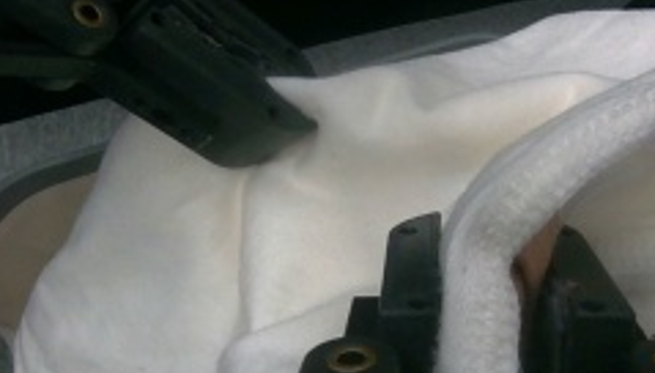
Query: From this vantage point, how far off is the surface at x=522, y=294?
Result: roughly 8 centimeters
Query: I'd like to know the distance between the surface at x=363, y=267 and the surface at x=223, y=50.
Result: roughly 5 centimeters
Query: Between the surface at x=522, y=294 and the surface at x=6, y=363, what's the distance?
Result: roughly 22 centimeters
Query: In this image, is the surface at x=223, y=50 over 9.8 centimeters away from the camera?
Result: yes
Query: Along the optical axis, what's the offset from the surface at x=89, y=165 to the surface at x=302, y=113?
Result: roughly -17 centimeters
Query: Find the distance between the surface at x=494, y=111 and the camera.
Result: roughly 10 centimeters
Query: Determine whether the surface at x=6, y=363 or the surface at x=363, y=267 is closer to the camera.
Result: the surface at x=363, y=267
